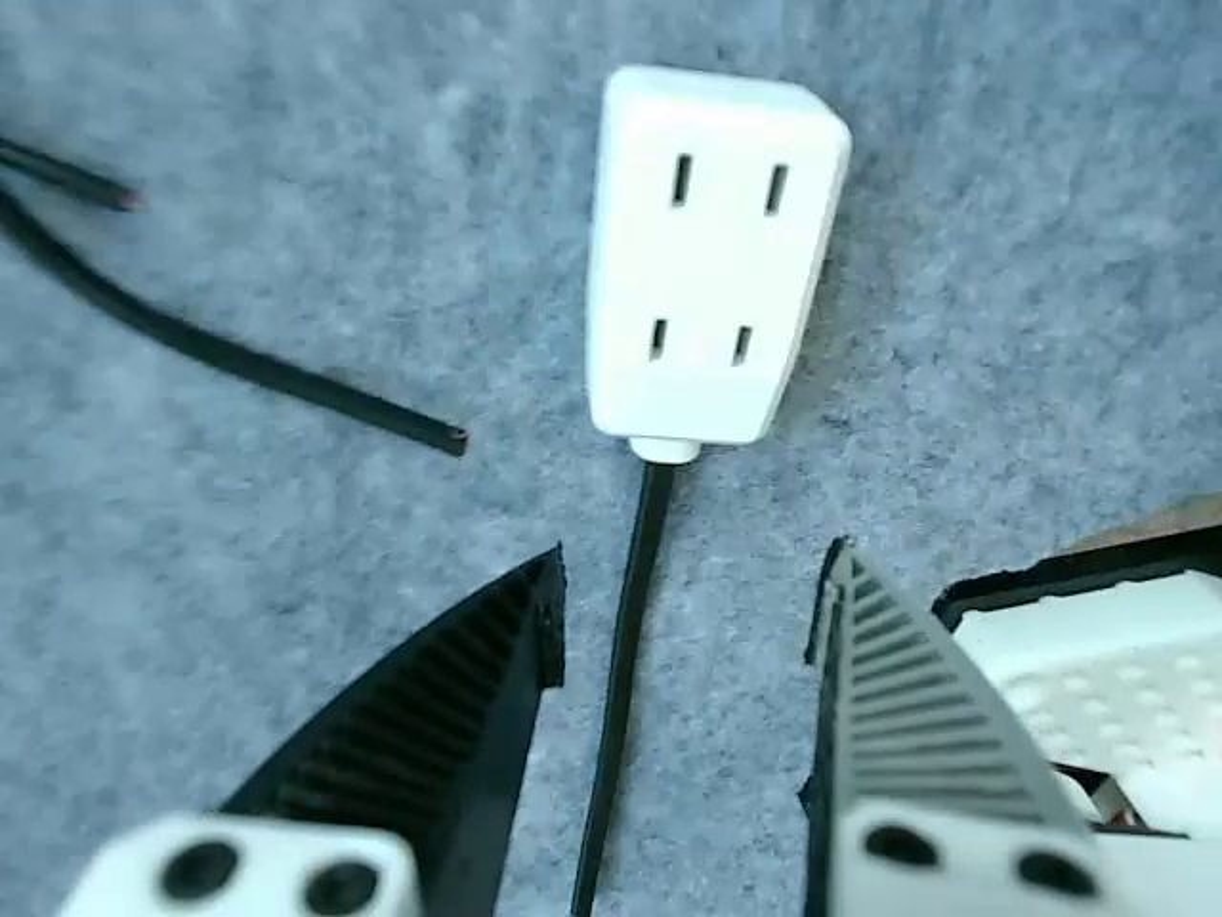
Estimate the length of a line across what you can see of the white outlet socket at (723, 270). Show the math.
Real size: about 3.1 cm
Edges: (589, 258), (817, 280)
Apparent size = sqrt((817 - 589)^2 + (280 - 258)^2) = 229 px
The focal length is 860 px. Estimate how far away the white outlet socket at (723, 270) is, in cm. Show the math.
Depth = focal length * real size / apparent size = 860 * 3.1 / 229 = 11.6 cm
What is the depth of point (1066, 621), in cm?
17.1
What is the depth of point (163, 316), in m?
0.131
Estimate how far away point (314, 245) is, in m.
0.128
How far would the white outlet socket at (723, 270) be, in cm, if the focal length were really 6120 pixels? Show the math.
Depth = focal length * real size / apparent size = 6120 * 3.1 / 229 = 82.8 cm
